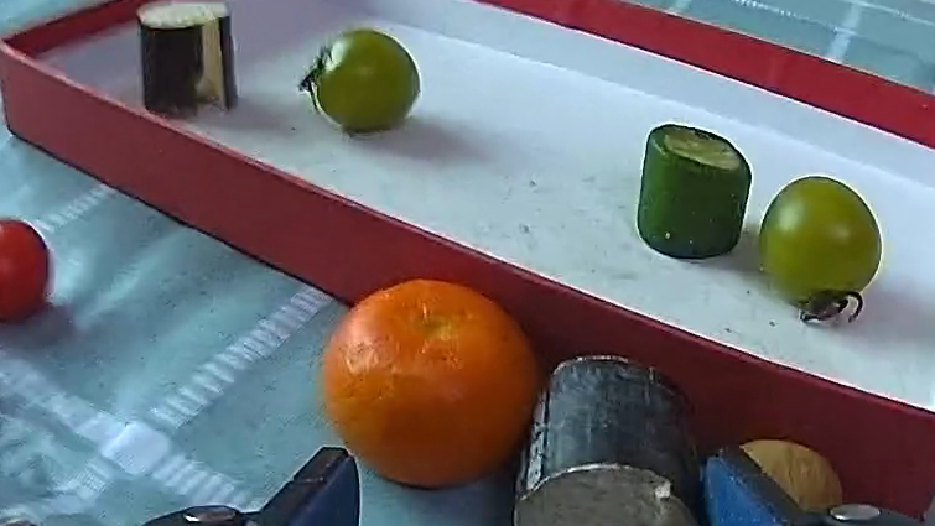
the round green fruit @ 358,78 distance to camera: 31 cm
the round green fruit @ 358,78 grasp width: 4 cm
